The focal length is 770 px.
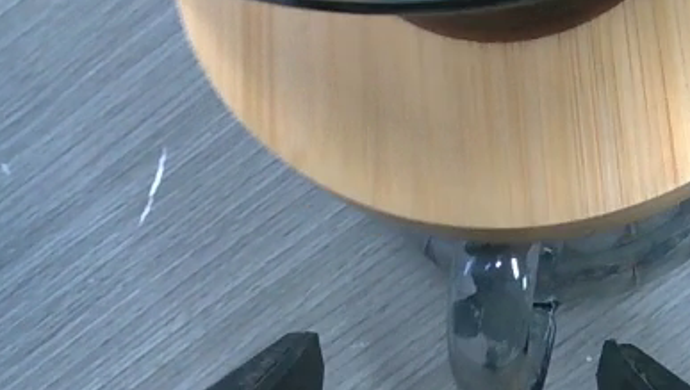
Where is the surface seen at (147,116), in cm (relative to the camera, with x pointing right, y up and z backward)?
(-6.3, 2.5, -26.8)

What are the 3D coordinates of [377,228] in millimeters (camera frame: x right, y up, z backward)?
(10, -10, -232)

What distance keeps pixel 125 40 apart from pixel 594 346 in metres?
0.185

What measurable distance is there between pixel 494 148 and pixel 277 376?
4.8 centimetres

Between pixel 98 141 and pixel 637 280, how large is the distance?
0.179 metres

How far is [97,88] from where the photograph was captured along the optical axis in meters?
0.277

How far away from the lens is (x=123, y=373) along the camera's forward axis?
24.6 cm

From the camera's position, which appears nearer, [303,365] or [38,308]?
[303,365]

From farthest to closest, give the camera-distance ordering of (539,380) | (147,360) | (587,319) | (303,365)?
(147,360), (587,319), (539,380), (303,365)

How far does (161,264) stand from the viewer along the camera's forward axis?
252 mm

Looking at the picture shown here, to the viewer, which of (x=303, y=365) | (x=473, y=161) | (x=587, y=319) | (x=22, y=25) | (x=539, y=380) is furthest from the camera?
(x=22, y=25)

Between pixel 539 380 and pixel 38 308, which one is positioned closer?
pixel 539 380

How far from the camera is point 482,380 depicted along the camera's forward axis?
0.145 m

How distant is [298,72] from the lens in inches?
5.10

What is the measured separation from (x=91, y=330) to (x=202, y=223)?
0.048 m

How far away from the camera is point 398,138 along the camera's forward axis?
0.121 m

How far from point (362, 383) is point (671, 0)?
0.144 m

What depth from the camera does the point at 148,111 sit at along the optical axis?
26.8cm

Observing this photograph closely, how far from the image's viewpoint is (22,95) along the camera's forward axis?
28.6 cm

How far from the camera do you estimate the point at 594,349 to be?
7.95 inches

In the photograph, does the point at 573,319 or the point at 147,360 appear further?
the point at 147,360

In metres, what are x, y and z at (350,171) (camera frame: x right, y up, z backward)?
(0.001, 0.003, -0.122)
